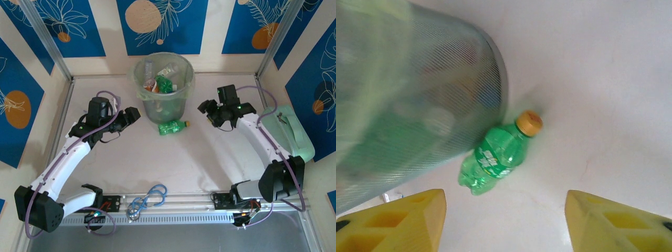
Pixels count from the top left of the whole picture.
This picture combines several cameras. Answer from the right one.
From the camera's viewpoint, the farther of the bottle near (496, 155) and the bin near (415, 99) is the bottle.
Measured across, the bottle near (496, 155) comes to 5.8 centimetres.
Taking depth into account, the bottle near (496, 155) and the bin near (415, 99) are 12.2 centimetres apart.
